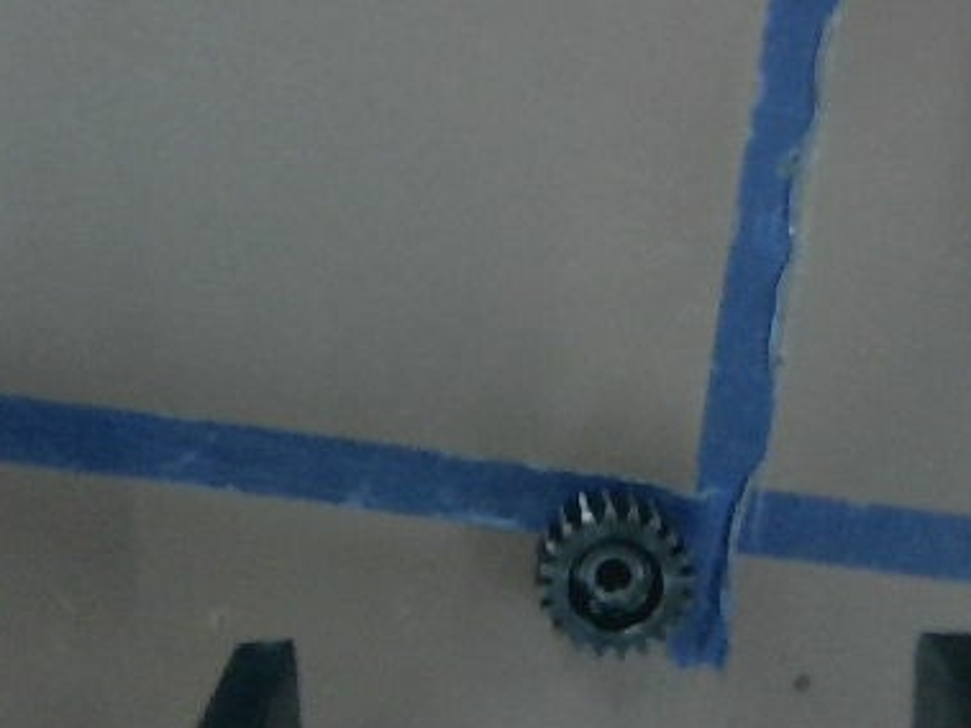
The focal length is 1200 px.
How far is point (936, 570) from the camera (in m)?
0.176
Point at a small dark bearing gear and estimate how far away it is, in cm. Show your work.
Pixel: (613, 565)
Endpoints: (557, 517), (669, 630)
Size in pixels = sqrt((669 - 557)^2 + (630 - 517)^2) = 159 px
Physical size ≈ 2.2 cm
Distance from the camera = focal length * physical size / size in pixels = 1200 * 2.2 / 159 = 16.6 cm
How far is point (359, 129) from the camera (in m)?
0.166
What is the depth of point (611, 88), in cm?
16.6
